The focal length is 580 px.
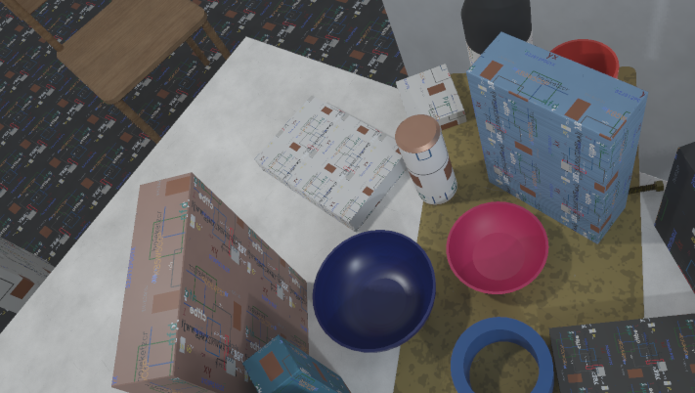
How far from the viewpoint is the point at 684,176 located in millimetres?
521

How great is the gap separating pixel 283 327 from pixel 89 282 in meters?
0.381

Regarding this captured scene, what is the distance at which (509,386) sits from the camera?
0.617 m

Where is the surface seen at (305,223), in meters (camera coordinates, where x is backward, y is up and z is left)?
(-0.802, -0.037, 0.058)

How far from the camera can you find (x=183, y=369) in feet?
1.462

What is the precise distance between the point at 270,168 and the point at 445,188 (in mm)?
258

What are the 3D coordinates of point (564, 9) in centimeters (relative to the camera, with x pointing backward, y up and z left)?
(-102.7, 33.9, -39.3)

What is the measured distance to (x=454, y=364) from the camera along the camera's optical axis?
600 mm

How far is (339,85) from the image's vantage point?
0.906 m

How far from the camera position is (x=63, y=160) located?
247.2 cm

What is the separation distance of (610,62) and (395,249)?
0.341m

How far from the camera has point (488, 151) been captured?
670mm

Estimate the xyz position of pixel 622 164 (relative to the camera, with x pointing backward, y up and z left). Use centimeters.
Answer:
(-55.1, 3.1, -26.8)

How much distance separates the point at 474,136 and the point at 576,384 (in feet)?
1.134

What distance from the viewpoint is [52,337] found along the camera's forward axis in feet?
2.767

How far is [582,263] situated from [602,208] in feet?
0.314

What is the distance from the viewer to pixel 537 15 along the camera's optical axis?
42.50 inches
